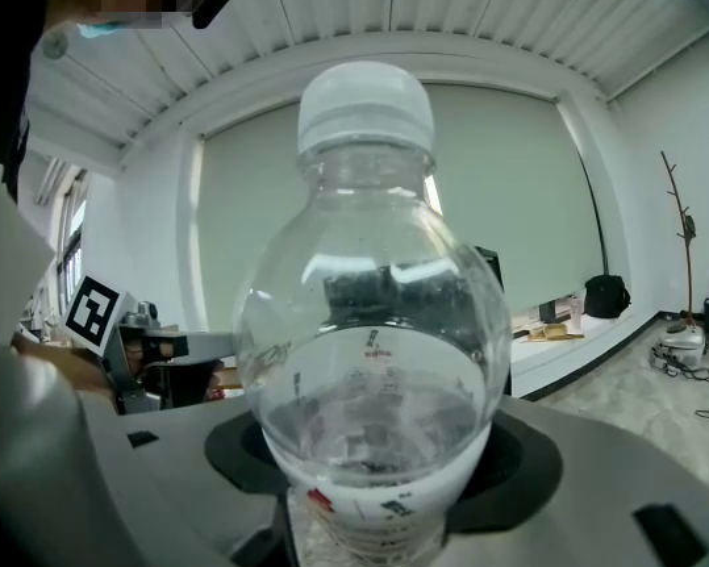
Operator: What's the depth to point (497, 170) in feet?
Robot: It's about 3.7 feet away.
Operator: Along the viewing direction, how far away is point (530, 257) in feet?
Robot: About 3.6 feet from the camera.
Operator: What is the direct line distance between point (524, 190) and point (242, 275) in feet?
Robot: About 7.0 feet.
Operator: From point (278, 213), how far is point (530, 257) in feet?
Robot: Around 5.9 feet, point to point.
Operator: Depth estimate for point (524, 190), please. (in feet)
Robot: I'd say 3.6 feet.
